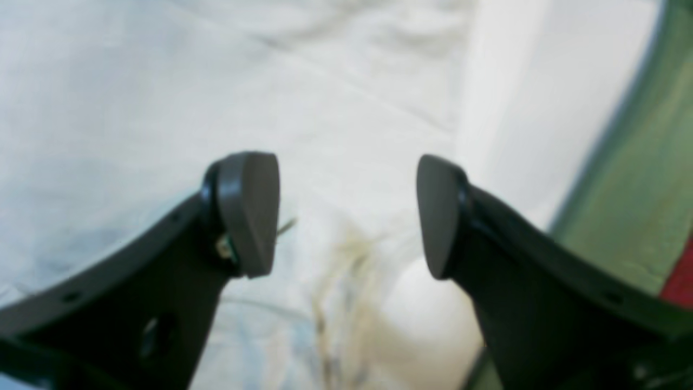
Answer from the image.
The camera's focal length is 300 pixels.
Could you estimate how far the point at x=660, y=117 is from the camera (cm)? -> 24.8 cm.
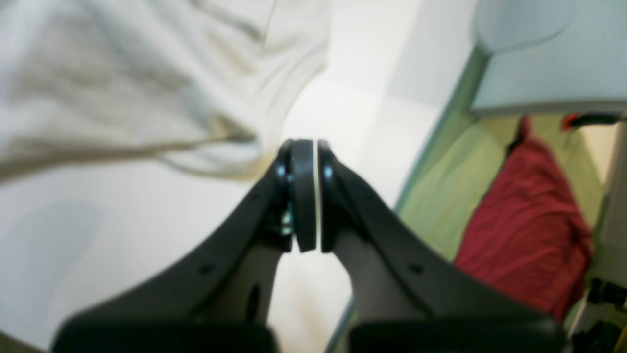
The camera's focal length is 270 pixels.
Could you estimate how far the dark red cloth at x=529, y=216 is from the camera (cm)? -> 57.3 cm.
